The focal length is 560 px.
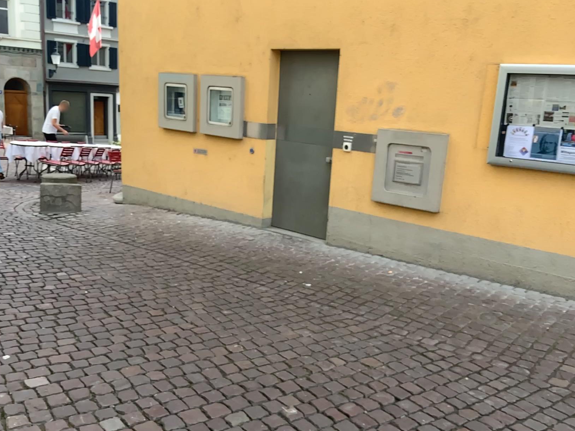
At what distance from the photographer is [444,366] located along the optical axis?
10.2 feet

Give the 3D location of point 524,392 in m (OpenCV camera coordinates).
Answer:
(1.21, 0.91, 2.86)

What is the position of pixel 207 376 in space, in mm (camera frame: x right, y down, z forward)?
(-402, 806, 2806)

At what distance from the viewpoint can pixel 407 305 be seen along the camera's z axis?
4.07 m

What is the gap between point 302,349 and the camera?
319 cm

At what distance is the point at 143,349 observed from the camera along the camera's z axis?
10.1 feet

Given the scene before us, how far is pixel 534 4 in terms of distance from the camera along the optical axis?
445 cm

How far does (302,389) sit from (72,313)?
1644 millimetres

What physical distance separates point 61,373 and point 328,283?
2268 millimetres

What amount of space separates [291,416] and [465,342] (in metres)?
1.45

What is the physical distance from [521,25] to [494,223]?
164 cm

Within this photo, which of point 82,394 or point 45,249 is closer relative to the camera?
point 82,394

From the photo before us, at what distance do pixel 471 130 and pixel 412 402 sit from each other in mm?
3009

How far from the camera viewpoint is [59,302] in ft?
12.1

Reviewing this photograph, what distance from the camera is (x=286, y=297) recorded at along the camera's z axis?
411 centimetres

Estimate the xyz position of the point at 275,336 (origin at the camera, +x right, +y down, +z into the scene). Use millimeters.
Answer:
(-70, 727, 3357)

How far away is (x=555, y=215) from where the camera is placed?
451 cm

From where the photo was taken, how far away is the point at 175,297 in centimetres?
395

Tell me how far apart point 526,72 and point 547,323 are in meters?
1.99
